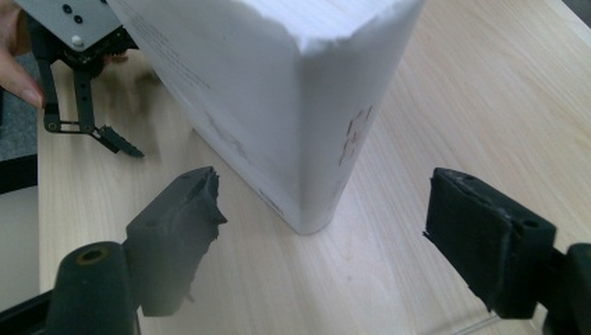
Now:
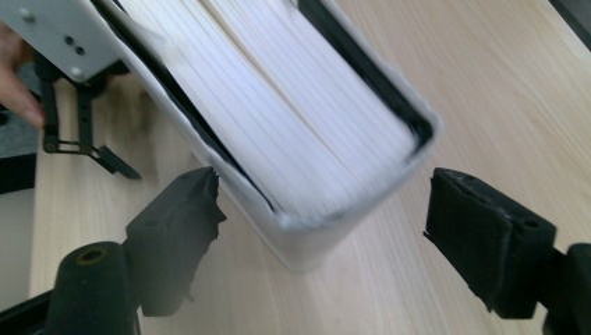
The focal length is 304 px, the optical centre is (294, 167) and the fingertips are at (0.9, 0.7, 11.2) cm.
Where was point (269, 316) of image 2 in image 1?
[281, 278]
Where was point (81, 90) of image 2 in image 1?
[79, 69]
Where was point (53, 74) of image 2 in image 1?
[50, 54]
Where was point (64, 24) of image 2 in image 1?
out of view
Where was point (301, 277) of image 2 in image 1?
[310, 238]
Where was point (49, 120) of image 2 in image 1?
[49, 98]
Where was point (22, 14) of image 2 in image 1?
out of view
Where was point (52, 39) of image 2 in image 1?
[50, 8]
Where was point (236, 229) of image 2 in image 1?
[242, 199]
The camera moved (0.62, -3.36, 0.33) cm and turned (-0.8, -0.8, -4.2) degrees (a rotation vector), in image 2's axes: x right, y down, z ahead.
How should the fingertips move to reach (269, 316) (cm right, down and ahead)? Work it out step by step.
In image 1: (281, 278)
Lens distortion: small
Without the rotation = (281, 278) rotated by (0.8, 0.8, 4.2) degrees = (277, 272)
Parallax in y = 272 - 316 = -44 px
Pixels from centre = 272 - 167 = 105 px
Depth = (focal length × move down - pixels from centre × move ahead) / parallax = (304 × (-3.36) - 105 × 0.33) / (-44) = (-1021.44 - 34.65) / (-44) = -1056.09 / (-44) = 24.0 cm
Right of the camera = (x - centre x) × depth / focal length = (269 - 294) × 24.0 / 304 = -2.0 cm
Down from the camera = (y - centre y) × depth / focal length = (316 - 167) × 24.0 / 304 = 11.8 cm
From the fingertips = (right, down, depth) - fingertips = (-2.0, 11.8, 24.0) - (0.9, 0.7, 11.2) = (-2.9, 11.1, 12.8) cm
Between the fingers? no
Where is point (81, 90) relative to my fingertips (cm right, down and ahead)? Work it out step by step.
In image 1: (79, 69)
Lens distortion: small
Without the rotation = (79, 69) rotated by (0.8, 0.8, 4.2) degrees = (92, 50)
Parallax in y = 50 - 90 = -40 px
Pixels from centre = 50 - 167 = -117 px
Depth = (focal length × move down - pixels from centre × move ahead) / parallax = (304 × (-3.36) - (-117) × 0.33) / (-40) = (-1021.44 - (-38.61)) / (-40) = -982.83 / (-40) = 24.6 cm
Right of the camera ≈ -17.5 cm
Down from the camera ≈ -6.3 cm
From the fingertips = (right, down, depth) - fingertips = (-17.5, -6.3, 24.6) - (0.9, 0.7, 11.2) = (-18.4, -7.0, 13.4) cm
Between the fingers? no
